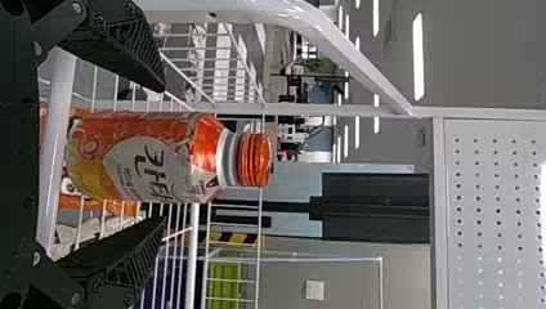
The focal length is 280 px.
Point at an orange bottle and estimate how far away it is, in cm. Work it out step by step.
Pixel: (153, 157)
Opposite edges: (168, 200), (169, 113)
Apparent size = √((169 − 168)² + (200 − 113)²) = 87 px
True size ≈ 5.8 cm
Distance = focal length × true size / apparent size = 280 × 5.8 / 87 = 18.7 cm
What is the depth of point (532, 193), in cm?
37.2
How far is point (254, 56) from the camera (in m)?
5.626
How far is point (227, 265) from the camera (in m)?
1.727
